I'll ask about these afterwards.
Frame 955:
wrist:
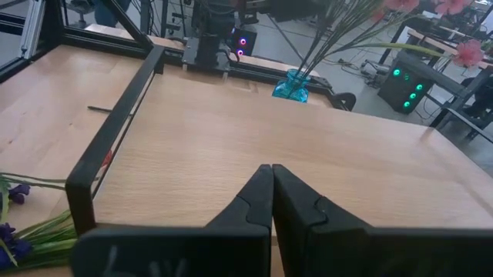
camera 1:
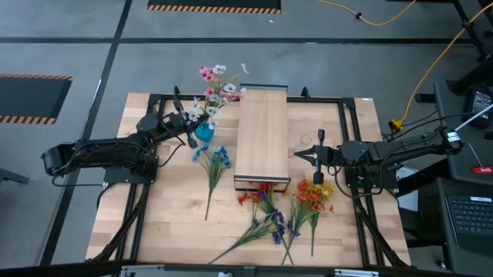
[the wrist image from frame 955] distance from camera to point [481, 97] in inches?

around 115.1 in

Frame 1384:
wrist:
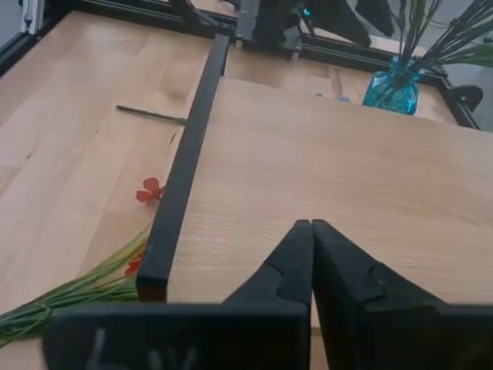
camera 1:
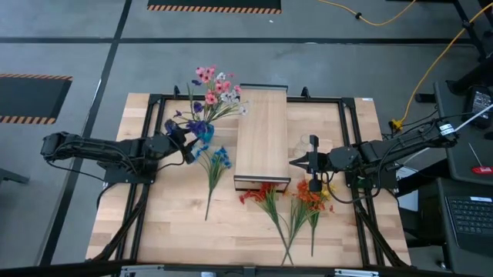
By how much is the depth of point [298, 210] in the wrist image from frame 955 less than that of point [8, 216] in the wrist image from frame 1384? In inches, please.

10.1 in

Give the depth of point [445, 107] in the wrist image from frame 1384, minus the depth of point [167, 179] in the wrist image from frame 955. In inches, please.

17.2 in

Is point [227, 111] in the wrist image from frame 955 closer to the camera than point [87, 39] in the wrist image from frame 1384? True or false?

true

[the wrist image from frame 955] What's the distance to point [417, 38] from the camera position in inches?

around 129.6 in

